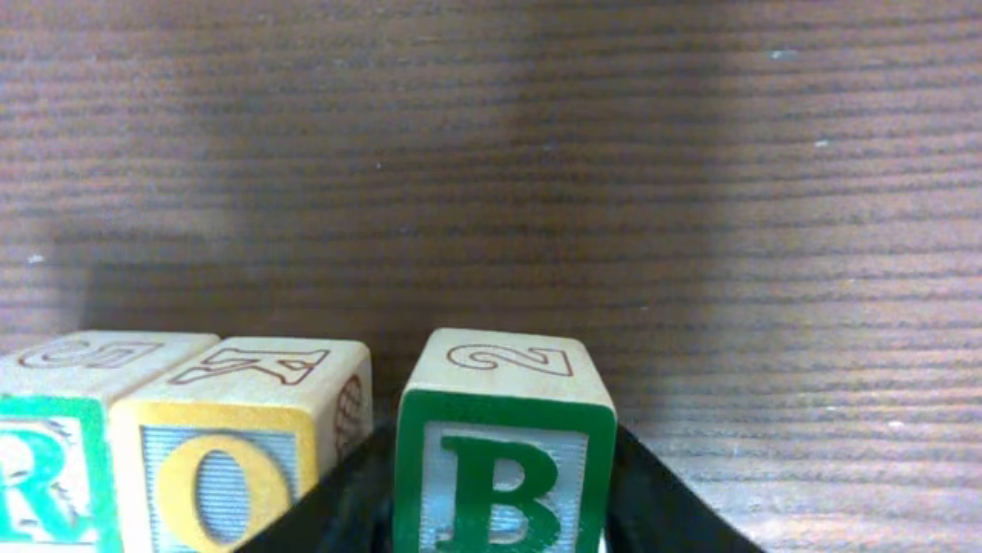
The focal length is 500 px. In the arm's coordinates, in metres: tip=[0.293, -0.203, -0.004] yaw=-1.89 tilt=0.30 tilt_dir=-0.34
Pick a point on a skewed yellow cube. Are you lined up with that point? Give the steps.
Skewed yellow cube: at (233, 430)
Spot straight below the gripper: (489, 453)
Offset right in the image ≈ -0.036 m
Offset up in the image ≈ 0.016 m
Image right, in the arm's axes = (cos(yaw), sin(yaw)) = (cos(-1.89), sin(-1.89)) = (-0.314, -0.949)
Image up, in the arm's axes = (-sin(yaw), cos(yaw)) = (0.949, -0.314)
Move = offset right × image right + offset up × image up = -0.036 × (-0.314, -0.949) + 0.016 × (0.949, -0.314) = (0.026, 0.029) m
Target = tip + move = (0.293, -0.203) + (0.026, 0.029) = (0.319, -0.174) m
Length of the move = √(0.026² + 0.029²) = 0.039 m
Lined up (within 0.02 m)? 0.039 ≥ 0.02, so no
